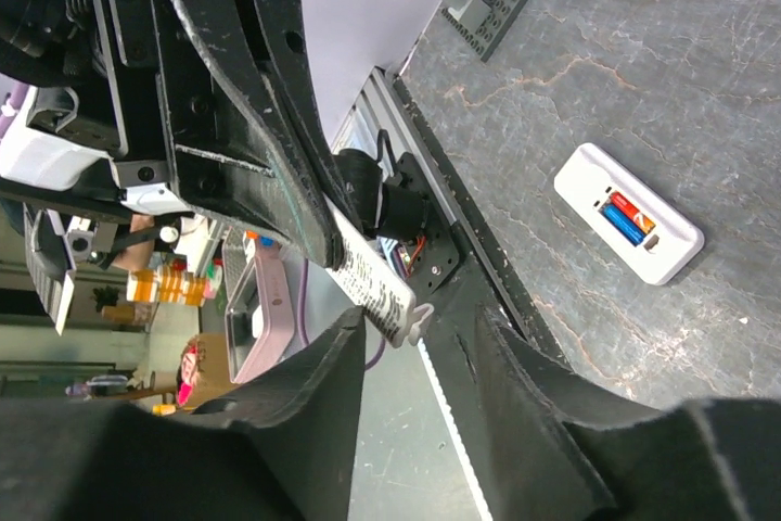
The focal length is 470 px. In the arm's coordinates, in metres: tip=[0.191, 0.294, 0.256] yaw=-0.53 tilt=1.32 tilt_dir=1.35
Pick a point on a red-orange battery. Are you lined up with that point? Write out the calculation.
Red-orange battery: pixel (630, 213)
Where the gripper would land if lowered vertically: (718, 357)
Gap right in the image ≈ -0.035 m
Gap up in the image ≈ 0.106 m
Image right, in the arm's axes = (cos(yaw), sin(yaw)) = (cos(-0.53), sin(-0.53)) = (0.863, -0.506)
Image up, in the arm's axes = (-sin(yaw), cos(yaw)) = (0.506, 0.863)
Move = gap right × image right + gap up × image up = -0.035 × (0.863, -0.506) + 0.106 × (0.506, 0.863) = (0.023, 0.109) m
New position = tip + move = (0.191, 0.294) + (0.023, 0.109) = (0.214, 0.403) m
Length of the move = √(0.023² + 0.109²) = 0.111 m
Lined up (within 0.02 m)? 0.111 ≥ 0.02, so no
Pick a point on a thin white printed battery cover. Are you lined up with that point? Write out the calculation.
Thin white printed battery cover: pixel (373, 276)
Where the gripper would land if lowered vertically: (718, 357)
Gap right in the image ≈ 0.000 m
Gap up in the image ≈ 0.009 m
Image right, in the arm's axes = (cos(yaw), sin(yaw)) = (cos(-0.53), sin(-0.53)) = (0.863, -0.506)
Image up, in the arm's axes = (-sin(yaw), cos(yaw)) = (0.506, 0.863)
Move = gap right × image right + gap up × image up = 0.000 × (0.863, -0.506) + 0.009 × (0.506, 0.863) = (0.005, 0.008) m
New position = tip + move = (0.191, 0.294) + (0.005, 0.008) = (0.196, 0.302) m
Length of the move = √(0.005² + 0.008²) = 0.009 m
Lined up (within 0.02 m)? 0.009 < 0.02, so yes
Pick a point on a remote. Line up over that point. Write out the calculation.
Remote: pixel (671, 244)
Where the gripper would land if lowered vertically: (718, 357)
Gap right in the image ≈ -0.008 m
Gap up in the image ≈ 0.074 m
Image right, in the arm's axes = (cos(yaw), sin(yaw)) = (cos(-0.53), sin(-0.53)) = (0.863, -0.506)
Image up, in the arm's axes = (-sin(yaw), cos(yaw)) = (0.506, 0.863)
Move = gap right × image right + gap up × image up = -0.008 × (0.863, -0.506) + 0.074 × (0.506, 0.863) = (0.031, 0.068) m
New position = tip + move = (0.191, 0.294) + (0.031, 0.068) = (0.222, 0.362) m
Length of the move = √(0.031² + 0.068²) = 0.075 m
Lined up before the move (within 0.02 m)? 0.075 ≥ 0.02, so no
